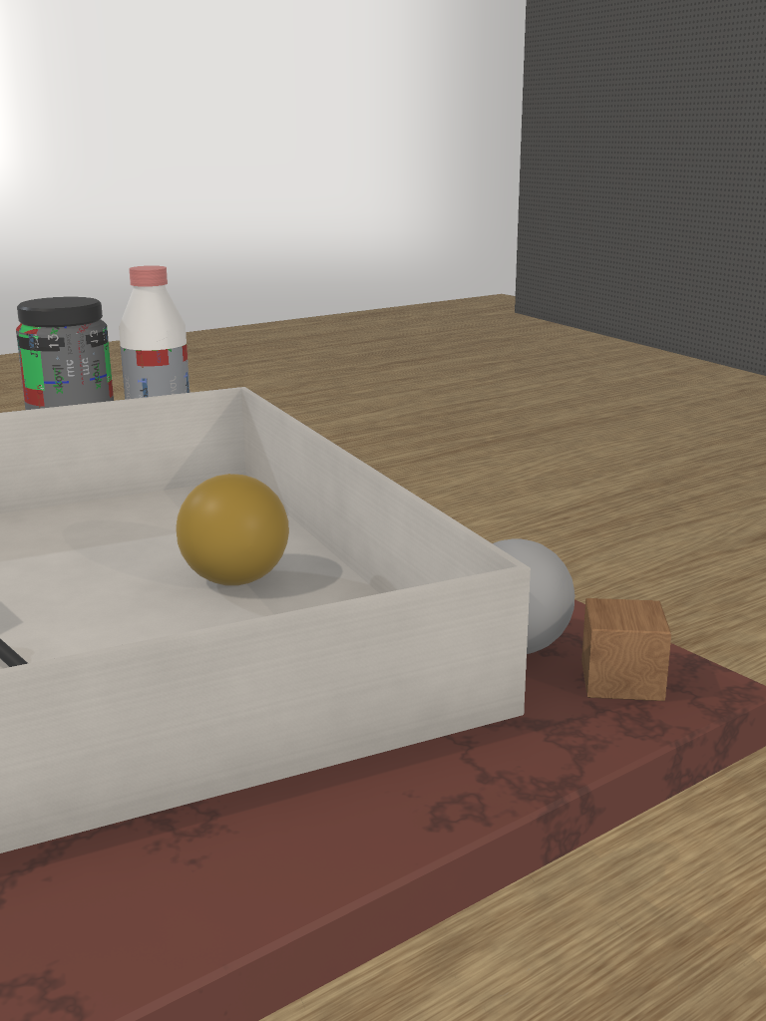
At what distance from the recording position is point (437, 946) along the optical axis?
4.533ft

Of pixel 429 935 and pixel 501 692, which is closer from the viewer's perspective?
pixel 501 692

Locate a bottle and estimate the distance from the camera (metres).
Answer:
[153, 338], 0.867 metres

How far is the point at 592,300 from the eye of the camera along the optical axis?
215.50 inches

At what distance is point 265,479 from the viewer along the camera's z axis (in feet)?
2.607

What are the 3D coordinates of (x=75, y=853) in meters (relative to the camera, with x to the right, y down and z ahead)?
(-0.118, 0.131, 0.410)

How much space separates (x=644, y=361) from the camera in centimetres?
482.7

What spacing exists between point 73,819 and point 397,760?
0.452ft

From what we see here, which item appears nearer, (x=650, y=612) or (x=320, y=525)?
(x=650, y=612)

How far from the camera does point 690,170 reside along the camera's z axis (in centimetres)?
473.1

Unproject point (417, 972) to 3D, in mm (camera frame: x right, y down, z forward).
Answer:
(43, 578, 1340)

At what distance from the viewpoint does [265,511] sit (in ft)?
2.021

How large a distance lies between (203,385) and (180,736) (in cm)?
408.5

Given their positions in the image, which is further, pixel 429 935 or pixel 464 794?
pixel 429 935

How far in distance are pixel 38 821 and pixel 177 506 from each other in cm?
38.6

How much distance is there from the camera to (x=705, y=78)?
14.990ft

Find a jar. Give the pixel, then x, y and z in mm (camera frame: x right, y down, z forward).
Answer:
(63,352), at (-256, -127, 860)

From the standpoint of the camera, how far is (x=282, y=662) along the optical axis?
439 mm

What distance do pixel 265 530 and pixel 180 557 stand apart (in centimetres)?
9.7
